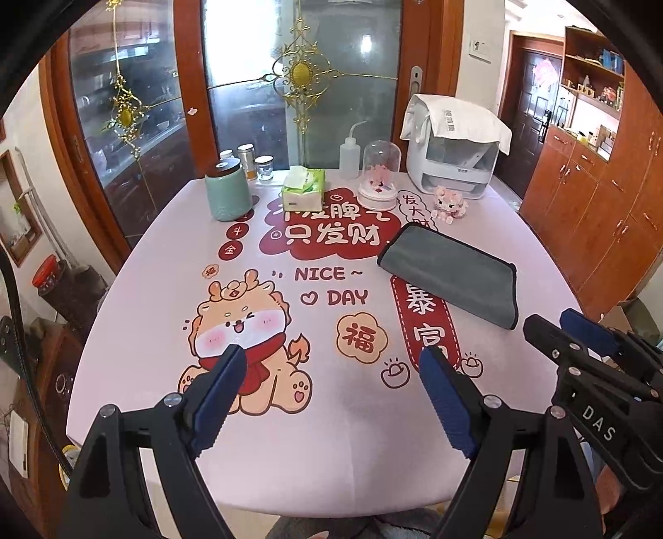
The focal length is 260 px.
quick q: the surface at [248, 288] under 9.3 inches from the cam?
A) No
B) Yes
A
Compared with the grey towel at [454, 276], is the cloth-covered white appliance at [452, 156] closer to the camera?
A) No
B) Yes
A
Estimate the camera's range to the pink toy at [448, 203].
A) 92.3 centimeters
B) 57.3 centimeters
B
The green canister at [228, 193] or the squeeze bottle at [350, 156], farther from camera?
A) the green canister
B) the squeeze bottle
B
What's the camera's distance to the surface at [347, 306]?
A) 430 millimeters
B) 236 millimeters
A
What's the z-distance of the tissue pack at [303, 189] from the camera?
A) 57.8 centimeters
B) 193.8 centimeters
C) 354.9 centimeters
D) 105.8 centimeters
A
